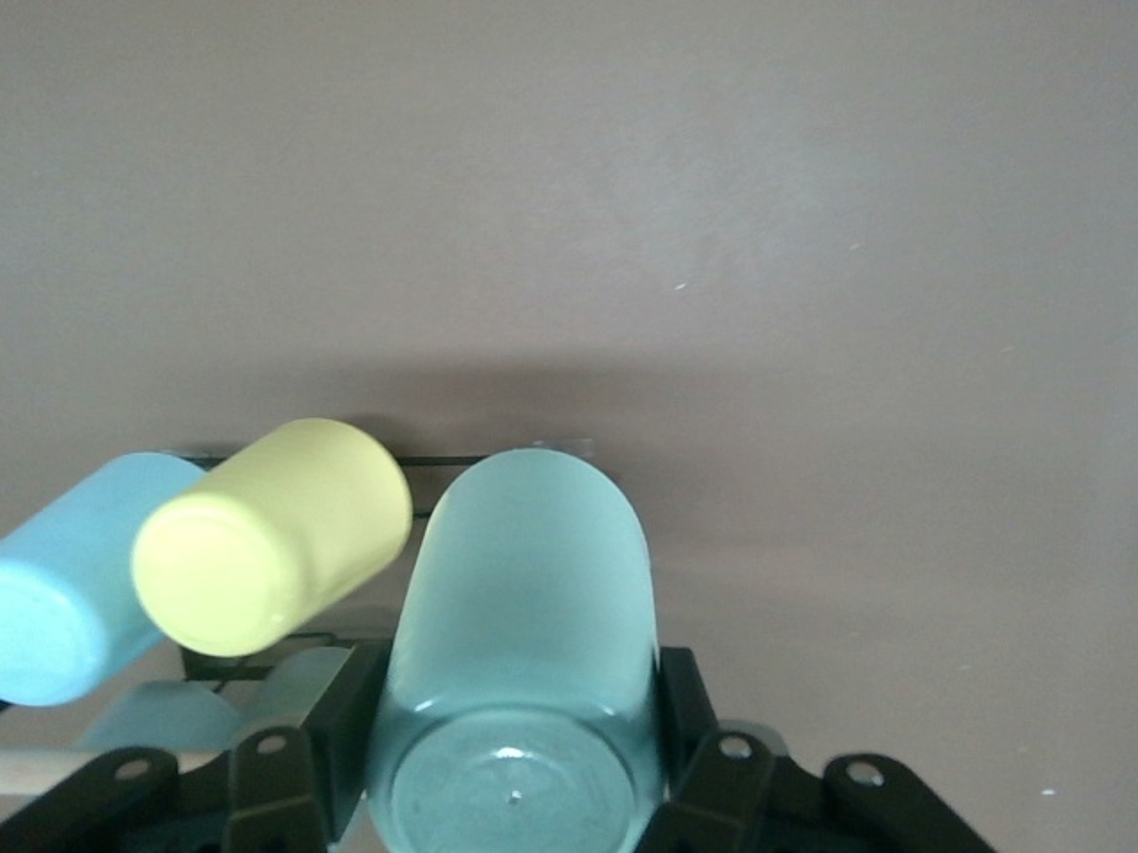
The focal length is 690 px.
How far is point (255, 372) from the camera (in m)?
0.366
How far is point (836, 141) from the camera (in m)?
0.334
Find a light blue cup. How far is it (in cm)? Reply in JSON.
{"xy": [516, 733], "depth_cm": 12.4}
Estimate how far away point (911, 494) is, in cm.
37.0
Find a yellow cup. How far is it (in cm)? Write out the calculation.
Pixel: (297, 516)
Endpoints: (152, 617), (389, 457)
Apparent size = √((389 - 152)² + (617 - 457)²) = 286 px
Physical size ≈ 10.1 cm
Distance = focal length × physical size / apparent size = 690 × 10.1 / 286 = 24.4 cm
